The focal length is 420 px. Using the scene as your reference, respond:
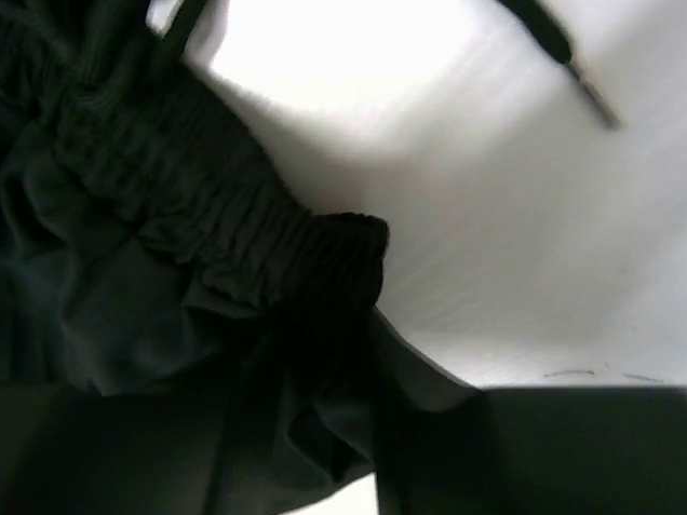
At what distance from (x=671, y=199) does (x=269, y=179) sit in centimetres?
10.1

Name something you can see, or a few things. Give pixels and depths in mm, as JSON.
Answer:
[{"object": "loose drawstring", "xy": [549, 37], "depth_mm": 81}]

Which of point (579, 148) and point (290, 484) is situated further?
point (290, 484)

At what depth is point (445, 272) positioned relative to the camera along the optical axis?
123mm

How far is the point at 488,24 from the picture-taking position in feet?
0.269

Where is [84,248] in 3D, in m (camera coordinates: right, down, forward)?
(-0.089, -0.003, 0.144)

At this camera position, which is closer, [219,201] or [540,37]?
[540,37]

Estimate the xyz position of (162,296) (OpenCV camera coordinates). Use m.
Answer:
(-0.063, 0.014, 0.147)

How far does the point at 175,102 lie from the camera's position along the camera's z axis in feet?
0.396

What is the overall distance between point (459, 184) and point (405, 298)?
0.143ft

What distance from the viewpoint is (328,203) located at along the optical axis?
12.0 centimetres

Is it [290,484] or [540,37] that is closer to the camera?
[540,37]

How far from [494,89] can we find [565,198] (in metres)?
0.032

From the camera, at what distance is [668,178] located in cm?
9.1

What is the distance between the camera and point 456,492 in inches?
1.47

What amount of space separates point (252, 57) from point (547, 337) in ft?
0.372

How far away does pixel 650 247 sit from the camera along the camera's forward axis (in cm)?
10.2

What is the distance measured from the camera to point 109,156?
13.2 centimetres
